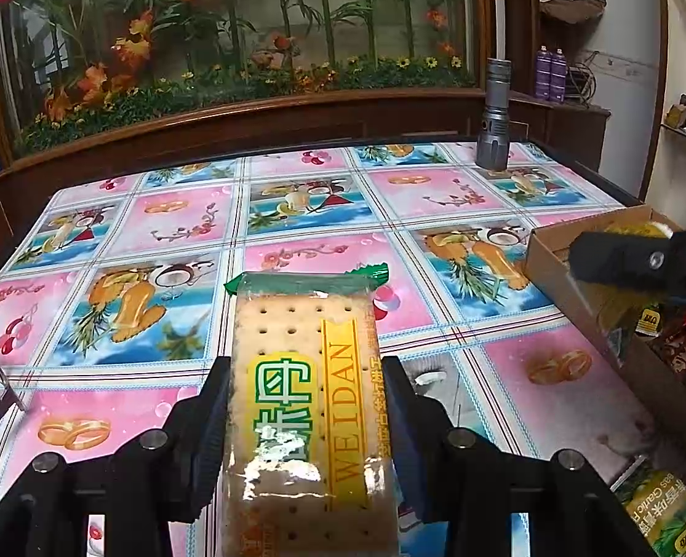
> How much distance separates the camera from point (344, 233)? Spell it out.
Thirty-four centimetres
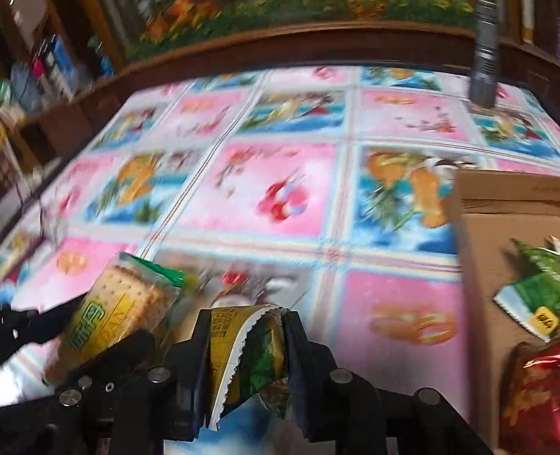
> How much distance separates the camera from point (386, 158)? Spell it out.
Twenty-six centimetres
